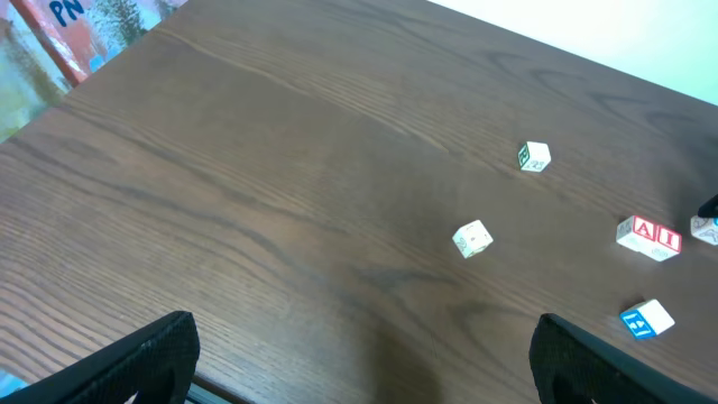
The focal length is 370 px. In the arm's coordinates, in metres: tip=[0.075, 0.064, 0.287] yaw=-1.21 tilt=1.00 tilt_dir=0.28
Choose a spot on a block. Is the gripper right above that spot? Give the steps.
Block: at (646, 319)
Where the gripper would land: (321, 394)
Gap right in the picture ≈ 0.349 m
Gap up in the picture ≈ 0.076 m
Picture right, in the arm's axes = (cos(yaw), sin(yaw)) = (cos(-1.21), sin(-1.21)) = (0.353, -0.936)
Picture up, in the arm's axes = (-sin(yaw), cos(yaw)) = (0.936, 0.353)
Move = gap right * picture right + gap up * picture up = 0.349 * (0.353, -0.936) + 0.076 * (0.936, 0.353) = (0.194, -0.300) m
Target = tip + move = (0.075, 0.064) + (0.194, -0.300) = (0.269, -0.236) m
Length of the move = sqrt(0.194^2 + (-0.300)^2) = 0.357 m
Lined up (within 0.02 m)? 0.357 >= 0.02, so no
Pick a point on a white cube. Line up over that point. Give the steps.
White cube: at (472, 239)
Where the gripper would land: (321, 394)
Gap right in the picture ≈ 0.164 m
Gap up in the picture ≈ 0.163 m
Picture right, in the arm's axes = (cos(yaw), sin(yaw)) = (cos(-1.21), sin(-1.21)) = (0.353, -0.936)
Picture up, in the arm's axes = (-sin(yaw), cos(yaw)) = (0.936, 0.353)
Move = gap right * picture right + gap up * picture up = 0.164 * (0.353, -0.936) + 0.163 * (0.936, 0.353) = (0.210, -0.096) m
Target = tip + move = (0.075, 0.064) + (0.210, -0.096) = (0.285, -0.032) m
Length of the move = sqrt(0.210^2 + (-0.096)^2) = 0.231 m
Lined up already (within 0.02 m)? 0.231 >= 0.02, so no
